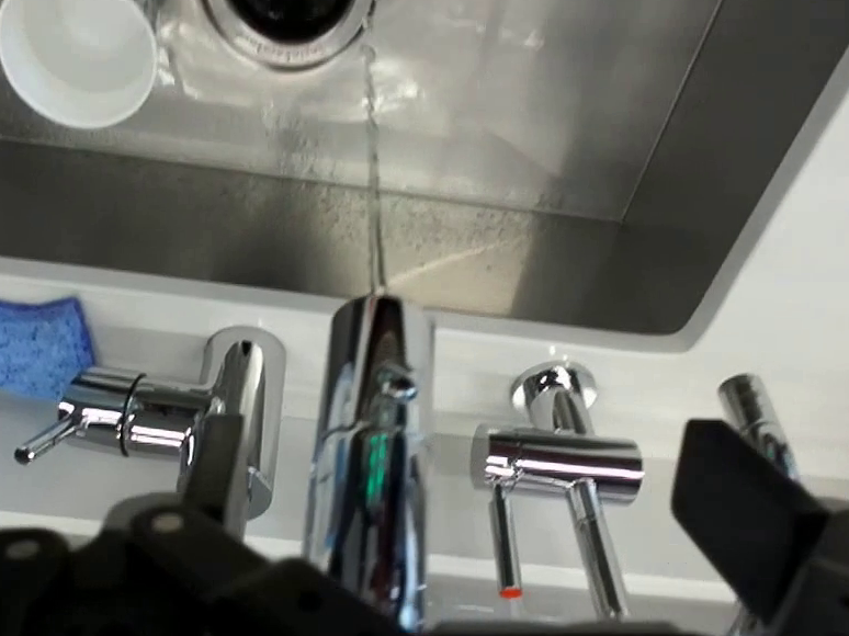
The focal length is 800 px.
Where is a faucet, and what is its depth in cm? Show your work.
Pixel: (576, 466)
Opposite edges: (471, 478), (635, 496)
Apparent size = √((635 − 471)² + (496 − 478)²) = 165 px
Real size ≈ 9.5 cm
Depth = focal length × real size / apparent size = 800 × 9.5 / 165 = 46.1 cm
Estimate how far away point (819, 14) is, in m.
0.418
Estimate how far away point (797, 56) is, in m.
0.432
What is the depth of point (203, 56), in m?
0.547
